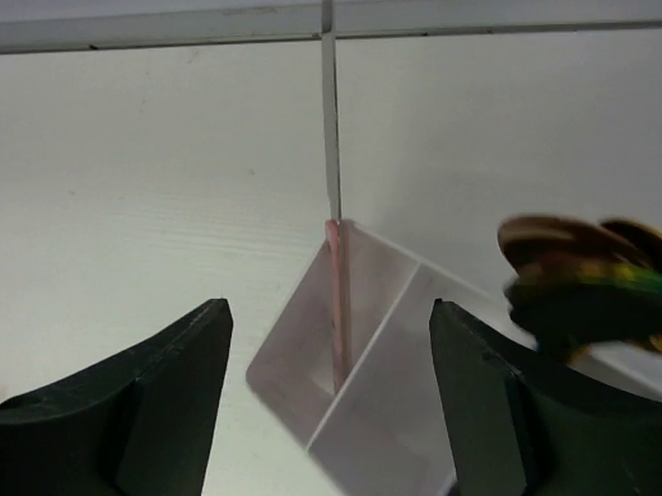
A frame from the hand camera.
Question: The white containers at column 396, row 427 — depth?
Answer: 19.6 centimeters

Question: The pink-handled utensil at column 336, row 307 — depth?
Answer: 24.0 centimeters

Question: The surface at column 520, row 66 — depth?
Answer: 29.5 centimeters

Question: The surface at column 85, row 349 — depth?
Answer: 34.1 centimeters

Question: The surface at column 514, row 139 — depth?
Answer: 29.0 centimeters

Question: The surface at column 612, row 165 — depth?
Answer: 27.6 centimeters

